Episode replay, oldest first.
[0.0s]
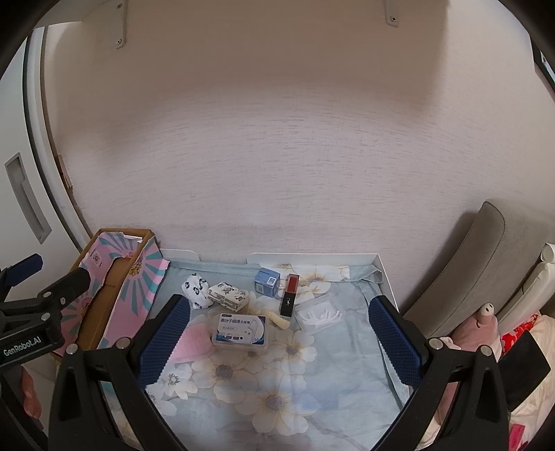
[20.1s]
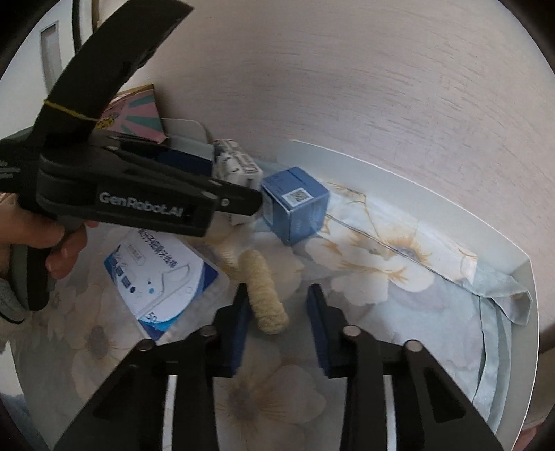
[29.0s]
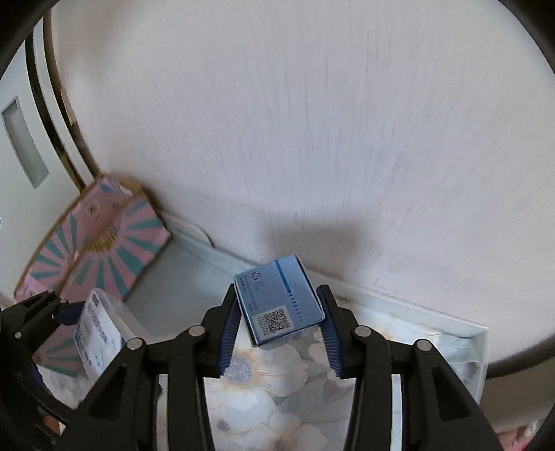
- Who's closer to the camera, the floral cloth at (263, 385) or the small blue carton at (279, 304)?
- The small blue carton
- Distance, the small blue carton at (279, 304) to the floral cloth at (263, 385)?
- Roughly 167 mm
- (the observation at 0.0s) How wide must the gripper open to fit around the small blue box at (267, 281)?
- Roughly 44 mm
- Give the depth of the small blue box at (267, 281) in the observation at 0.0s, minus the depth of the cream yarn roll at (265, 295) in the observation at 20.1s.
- 239 mm
